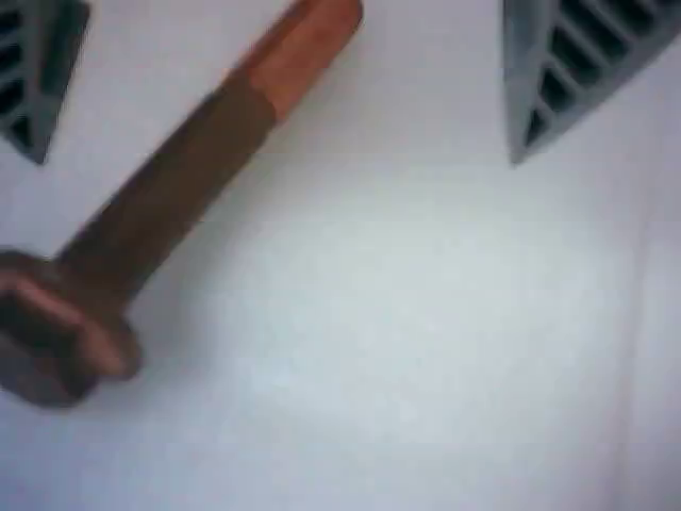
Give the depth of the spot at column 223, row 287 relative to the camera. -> Somewhere near 6.0 inches.
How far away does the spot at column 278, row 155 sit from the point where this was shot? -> About 5.3 inches.
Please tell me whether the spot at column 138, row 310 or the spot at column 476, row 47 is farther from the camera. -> The spot at column 138, row 310 is further.
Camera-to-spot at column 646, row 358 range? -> Its depth is about 6.1 inches.
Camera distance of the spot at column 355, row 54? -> 4.8 inches, roughly.
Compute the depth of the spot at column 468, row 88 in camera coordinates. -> The depth is 4.9 inches.
